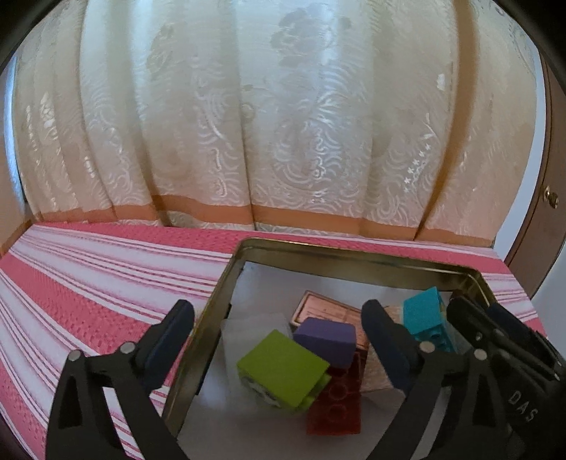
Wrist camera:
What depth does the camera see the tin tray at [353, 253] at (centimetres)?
The camera is 20.4 centimetres from the tin tray at [353, 253].
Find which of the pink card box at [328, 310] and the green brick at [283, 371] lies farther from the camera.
The pink card box is further.
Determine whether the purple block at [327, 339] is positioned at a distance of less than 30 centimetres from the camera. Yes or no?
Yes
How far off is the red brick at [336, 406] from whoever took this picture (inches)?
Approximately 4.1 inches.
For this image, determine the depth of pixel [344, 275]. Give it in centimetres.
Approximately 21.8 centimetres.
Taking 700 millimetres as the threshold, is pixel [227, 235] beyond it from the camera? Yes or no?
No
